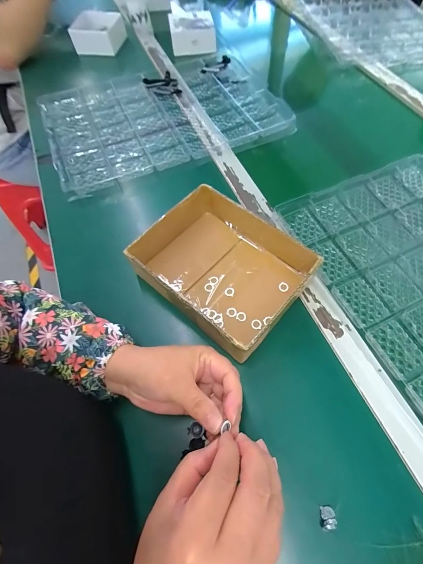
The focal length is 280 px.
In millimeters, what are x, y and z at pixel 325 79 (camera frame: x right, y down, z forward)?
(576, -1002, 1401)

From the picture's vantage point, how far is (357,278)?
0.374m

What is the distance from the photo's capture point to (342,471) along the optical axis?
26.7 centimetres

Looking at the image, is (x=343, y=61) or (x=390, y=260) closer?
(x=390, y=260)

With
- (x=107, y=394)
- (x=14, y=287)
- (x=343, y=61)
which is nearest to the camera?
(x=107, y=394)

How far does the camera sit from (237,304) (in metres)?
0.365

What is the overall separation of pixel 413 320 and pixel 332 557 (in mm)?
276

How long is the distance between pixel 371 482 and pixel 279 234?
28.9cm

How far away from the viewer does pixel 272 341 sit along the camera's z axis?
0.340 metres

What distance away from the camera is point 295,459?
0.922ft

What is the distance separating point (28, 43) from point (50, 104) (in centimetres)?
32.3

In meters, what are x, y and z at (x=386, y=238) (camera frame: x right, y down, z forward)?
(0.271, -0.065, 0.412)

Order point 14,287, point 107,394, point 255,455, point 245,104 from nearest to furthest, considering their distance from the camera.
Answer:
point 255,455 → point 107,394 → point 14,287 → point 245,104

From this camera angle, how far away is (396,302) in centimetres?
35.3

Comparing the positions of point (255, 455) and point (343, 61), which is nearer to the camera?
point (255, 455)

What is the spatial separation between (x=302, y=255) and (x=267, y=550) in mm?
291

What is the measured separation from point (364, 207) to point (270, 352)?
29.9 centimetres

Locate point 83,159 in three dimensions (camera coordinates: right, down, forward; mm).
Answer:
(-239, -230, 554)

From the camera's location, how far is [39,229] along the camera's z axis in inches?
61.52

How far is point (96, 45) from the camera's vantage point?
0.779 m

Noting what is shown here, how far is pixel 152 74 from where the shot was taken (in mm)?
671

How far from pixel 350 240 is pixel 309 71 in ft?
4.716
